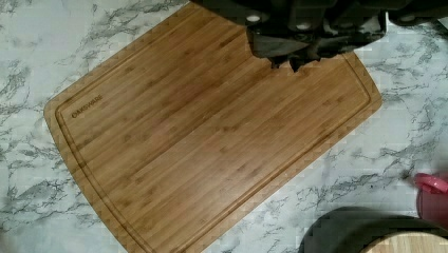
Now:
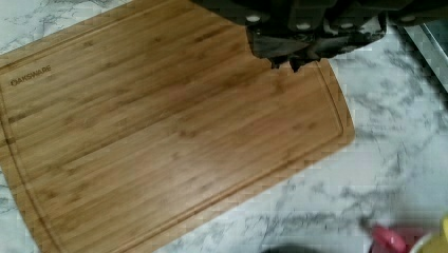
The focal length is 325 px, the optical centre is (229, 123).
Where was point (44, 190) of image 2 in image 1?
[120, 200]
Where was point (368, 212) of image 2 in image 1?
[408, 165]
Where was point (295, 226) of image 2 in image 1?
[343, 191]
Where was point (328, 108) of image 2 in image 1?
[351, 79]
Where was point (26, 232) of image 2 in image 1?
[112, 239]
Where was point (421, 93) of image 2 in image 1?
[437, 49]
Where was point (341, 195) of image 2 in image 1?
[380, 155]
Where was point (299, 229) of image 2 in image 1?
[347, 193]
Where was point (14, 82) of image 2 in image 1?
[74, 115]
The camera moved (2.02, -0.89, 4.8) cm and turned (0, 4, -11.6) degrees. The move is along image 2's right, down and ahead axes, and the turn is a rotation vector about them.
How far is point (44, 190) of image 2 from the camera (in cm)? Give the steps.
Match in image 1: (120, 200)
Lens distortion: small
With the camera's turn undone = (120, 200) rotated by (0, -4, 11.6) degrees = (80, 176)
Disparity in x = 80 − 44 = 36 px
Pixels from centre = 80 − 229 = -149 px
Depth = (focal length × move right − pixels from centre × move ahead) / disparity = (325 × 2.02 − (-149) × 4.8) / 36 = (656.5 − (-715.2)) / 36 = 1371.7 / 36 = 38.1 cm
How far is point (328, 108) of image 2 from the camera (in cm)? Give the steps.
Match in image 1: (351, 79)
Lens distortion: small
With the camera's turn undone = (351, 79) rotated by (0, -4, 11.6) degrees = (332, 103)
Disparity in y = 103 − 108 = -5 px, too small to triangulate
Estimated depth ≈ 43.4 cm
